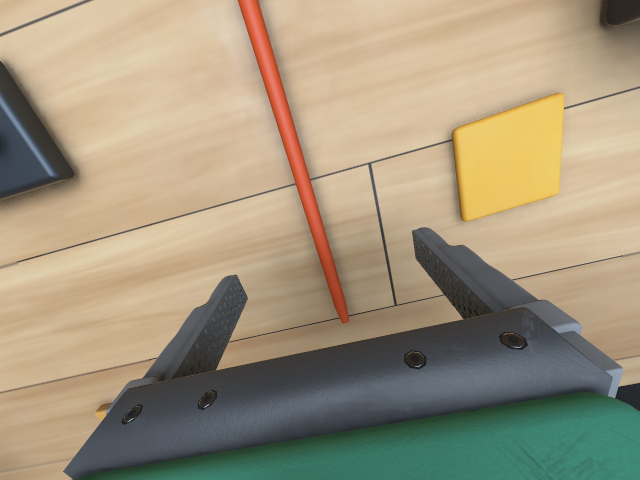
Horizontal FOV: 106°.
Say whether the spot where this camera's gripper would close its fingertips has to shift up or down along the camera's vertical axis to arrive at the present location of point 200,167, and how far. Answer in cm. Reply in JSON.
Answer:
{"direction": "up", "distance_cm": 7.3}

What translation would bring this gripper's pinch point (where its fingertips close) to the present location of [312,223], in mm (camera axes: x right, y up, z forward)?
(-9, 30, 41)

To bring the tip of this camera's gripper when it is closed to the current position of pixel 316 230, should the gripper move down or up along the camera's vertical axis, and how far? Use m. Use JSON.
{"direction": "up", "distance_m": 0.024}

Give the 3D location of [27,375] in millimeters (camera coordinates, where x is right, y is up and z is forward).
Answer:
(-333, -154, 274)

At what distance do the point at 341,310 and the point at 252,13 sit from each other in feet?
0.737

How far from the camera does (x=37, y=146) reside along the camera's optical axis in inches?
6.51

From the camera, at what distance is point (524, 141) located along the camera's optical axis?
0.173m

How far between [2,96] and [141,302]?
176 millimetres

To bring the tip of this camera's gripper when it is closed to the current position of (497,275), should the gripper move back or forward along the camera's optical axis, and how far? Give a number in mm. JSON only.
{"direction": "back", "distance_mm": 64}

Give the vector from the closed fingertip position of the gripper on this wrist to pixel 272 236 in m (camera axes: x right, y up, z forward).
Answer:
(-0.044, 0.020, 0.057)

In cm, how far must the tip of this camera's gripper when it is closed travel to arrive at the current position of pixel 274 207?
7.6

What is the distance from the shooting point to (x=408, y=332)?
6.0cm

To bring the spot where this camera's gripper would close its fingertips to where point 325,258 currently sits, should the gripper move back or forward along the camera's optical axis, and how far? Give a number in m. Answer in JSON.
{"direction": "forward", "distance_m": 0.052}

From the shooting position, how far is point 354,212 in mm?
201

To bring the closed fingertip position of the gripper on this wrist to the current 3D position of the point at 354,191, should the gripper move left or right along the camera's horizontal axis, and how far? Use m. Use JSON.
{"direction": "right", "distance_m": 0.025}

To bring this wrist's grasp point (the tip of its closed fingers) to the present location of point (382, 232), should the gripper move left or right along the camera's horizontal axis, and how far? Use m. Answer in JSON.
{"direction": "right", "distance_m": 0.051}

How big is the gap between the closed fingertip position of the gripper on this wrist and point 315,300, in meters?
0.094

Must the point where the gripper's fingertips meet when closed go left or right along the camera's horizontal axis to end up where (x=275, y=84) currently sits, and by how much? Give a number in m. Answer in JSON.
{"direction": "left", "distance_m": 0.032}

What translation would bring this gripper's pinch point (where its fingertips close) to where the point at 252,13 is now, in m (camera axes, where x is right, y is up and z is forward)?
(-0.043, 0.150, -0.010)
